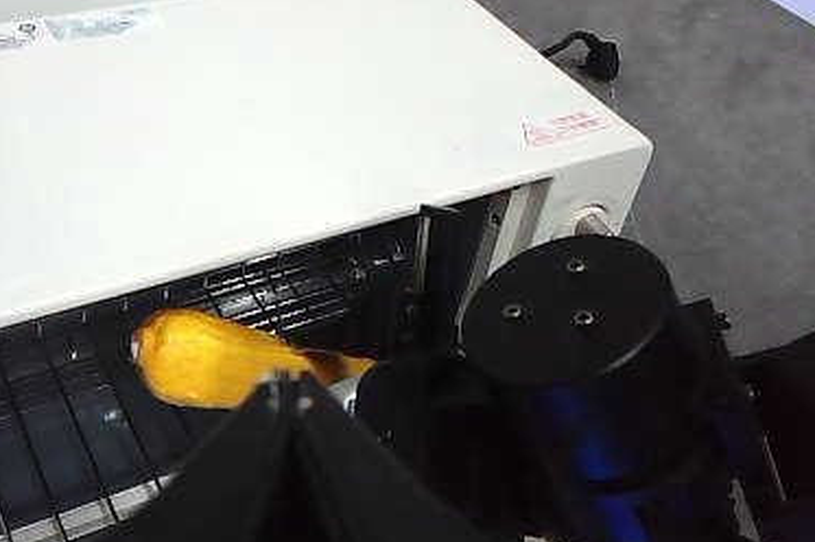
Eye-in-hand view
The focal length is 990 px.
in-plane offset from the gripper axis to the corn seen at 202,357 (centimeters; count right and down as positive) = (-4.1, 14.9)
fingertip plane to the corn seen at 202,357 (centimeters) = 28.8
